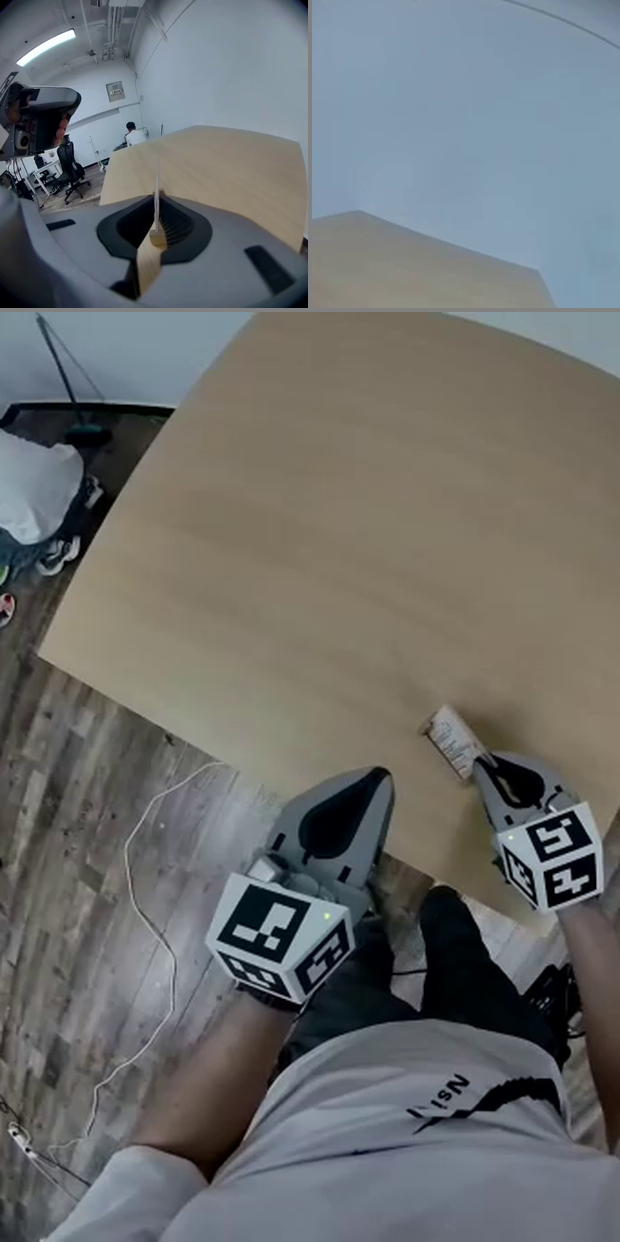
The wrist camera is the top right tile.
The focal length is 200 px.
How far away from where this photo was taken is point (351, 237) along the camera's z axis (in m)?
0.671

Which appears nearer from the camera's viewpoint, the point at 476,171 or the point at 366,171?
the point at 476,171

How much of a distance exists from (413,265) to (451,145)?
55.4 centimetres

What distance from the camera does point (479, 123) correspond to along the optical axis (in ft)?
3.197

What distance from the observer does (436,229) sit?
928mm

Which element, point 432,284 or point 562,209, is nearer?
point 432,284

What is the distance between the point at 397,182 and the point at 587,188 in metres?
0.917

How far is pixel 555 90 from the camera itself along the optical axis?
3.107ft

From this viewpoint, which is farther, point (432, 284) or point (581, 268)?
point (581, 268)

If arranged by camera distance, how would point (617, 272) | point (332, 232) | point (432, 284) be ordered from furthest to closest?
point (617, 272)
point (332, 232)
point (432, 284)

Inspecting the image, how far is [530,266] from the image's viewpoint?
825 millimetres

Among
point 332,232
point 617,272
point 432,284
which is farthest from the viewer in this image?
point 617,272

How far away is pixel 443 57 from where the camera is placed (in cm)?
105.8

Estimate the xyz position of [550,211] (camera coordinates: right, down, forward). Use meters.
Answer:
(0.389, 0.260, 0.855)

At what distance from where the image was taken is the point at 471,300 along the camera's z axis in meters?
0.470

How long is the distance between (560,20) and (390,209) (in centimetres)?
133.4

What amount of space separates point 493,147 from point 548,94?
14.76 inches

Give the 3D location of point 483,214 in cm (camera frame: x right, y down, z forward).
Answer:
(7.5, 27.5, 90.4)

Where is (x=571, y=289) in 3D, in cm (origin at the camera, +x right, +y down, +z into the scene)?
(51.1, 67.2, 76.8)

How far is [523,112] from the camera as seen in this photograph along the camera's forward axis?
95.2 cm

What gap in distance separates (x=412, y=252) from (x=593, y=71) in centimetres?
120.0

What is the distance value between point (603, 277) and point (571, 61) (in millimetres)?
1160

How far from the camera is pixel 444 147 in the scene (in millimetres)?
982
